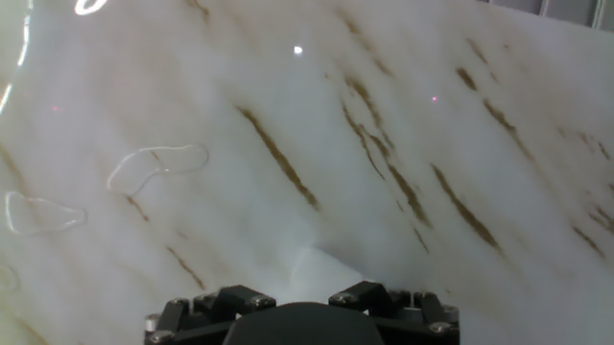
Depth of the point at (386, 120) from the viewer?
a) 1034 millimetres
b) 303 millimetres
c) 560 millimetres
d) 164 millimetres
b
What is the distance between the camera and the point at (526, 211)?
a) 906 millimetres
b) 172 millimetres
c) 299 millimetres
d) 520 millimetres
c
Camera distance of the point at (364, 161)?
a) 180 millimetres
b) 300 millimetres
b
the camera and the point at (47, 270) more than 500 millimetres apart?
a) No
b) Yes
a
